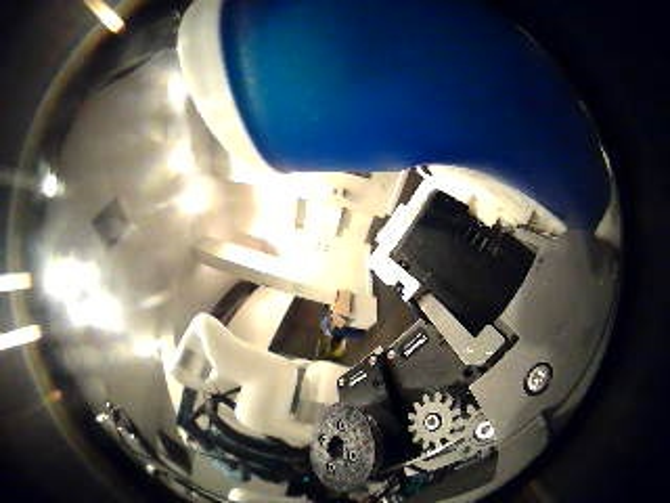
Prompt: From the camera, how far is the surface at (233, 321)? (in metres) Tell me briefly.
Response: Approximately 3.48 meters.

Prompt: does the camera sit more than 7 meters from the surface at (333, 214)
(yes/no)
Response: No.

Prompt: Looking at this photo, is the surface at (204, 254) or the surface at (256, 321) farther from where the picture was taken? Tell me briefly.
Response: I'd go with the surface at (256, 321).

